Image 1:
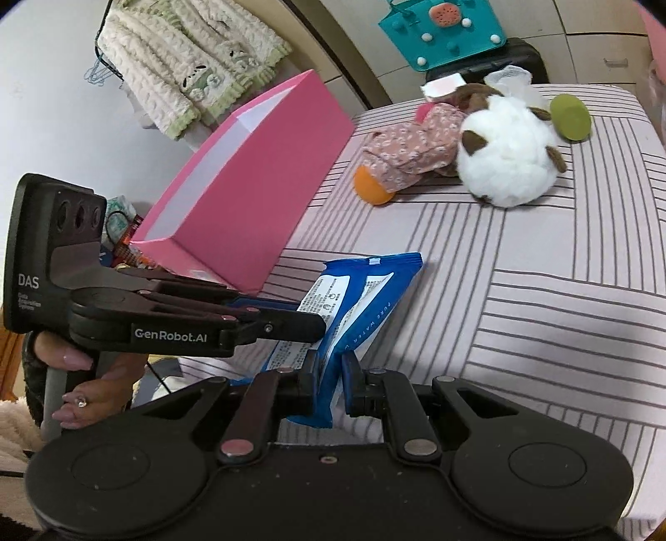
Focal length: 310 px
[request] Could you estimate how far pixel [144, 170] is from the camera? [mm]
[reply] 1253 millimeters
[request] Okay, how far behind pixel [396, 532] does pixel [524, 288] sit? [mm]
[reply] 126 millimeters
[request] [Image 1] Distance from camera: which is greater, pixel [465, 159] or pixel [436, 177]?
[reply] pixel [436, 177]
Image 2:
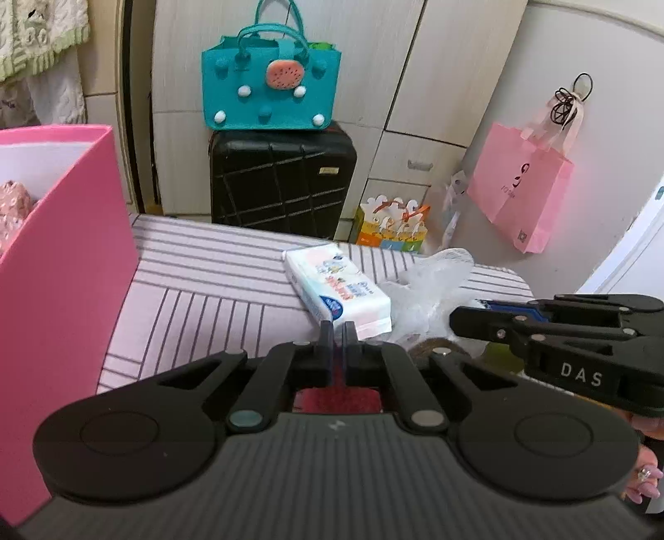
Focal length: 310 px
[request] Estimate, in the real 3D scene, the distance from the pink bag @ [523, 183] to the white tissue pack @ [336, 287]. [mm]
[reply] 722 millimeters
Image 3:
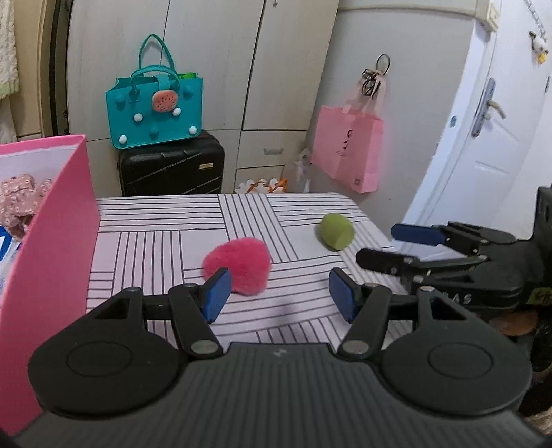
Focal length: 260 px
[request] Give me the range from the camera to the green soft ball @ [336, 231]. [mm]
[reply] 296 millimeters
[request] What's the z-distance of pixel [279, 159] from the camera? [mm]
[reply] 1231 millimeters
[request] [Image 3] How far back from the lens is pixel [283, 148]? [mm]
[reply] 1202 millimeters
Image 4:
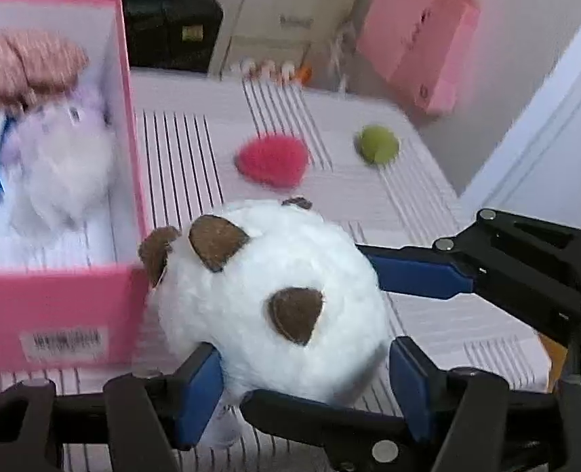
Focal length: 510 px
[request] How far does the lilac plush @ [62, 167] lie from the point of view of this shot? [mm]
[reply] 312 millimeters
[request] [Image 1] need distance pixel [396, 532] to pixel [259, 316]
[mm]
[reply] 135 millimeters
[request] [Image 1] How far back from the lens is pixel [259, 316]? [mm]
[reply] 160 millimeters
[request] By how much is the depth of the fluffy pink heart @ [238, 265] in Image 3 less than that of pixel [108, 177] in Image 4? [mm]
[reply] 112 millimeters
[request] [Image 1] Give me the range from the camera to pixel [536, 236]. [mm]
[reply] 171 millimeters
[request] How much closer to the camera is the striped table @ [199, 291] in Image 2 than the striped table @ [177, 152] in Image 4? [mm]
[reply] 246 millimeters
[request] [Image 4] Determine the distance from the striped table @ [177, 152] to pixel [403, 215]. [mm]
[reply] 229 millimeters
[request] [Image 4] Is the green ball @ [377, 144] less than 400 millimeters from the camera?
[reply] no
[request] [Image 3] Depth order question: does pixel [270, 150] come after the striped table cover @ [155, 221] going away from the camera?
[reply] yes
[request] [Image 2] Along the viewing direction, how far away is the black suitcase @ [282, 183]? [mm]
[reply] 717 millimeters
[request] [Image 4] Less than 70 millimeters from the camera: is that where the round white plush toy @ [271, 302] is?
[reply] no
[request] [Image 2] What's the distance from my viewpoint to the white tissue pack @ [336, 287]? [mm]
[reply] 189 millimeters
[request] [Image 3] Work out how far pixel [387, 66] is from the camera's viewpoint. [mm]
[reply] 741 millimeters
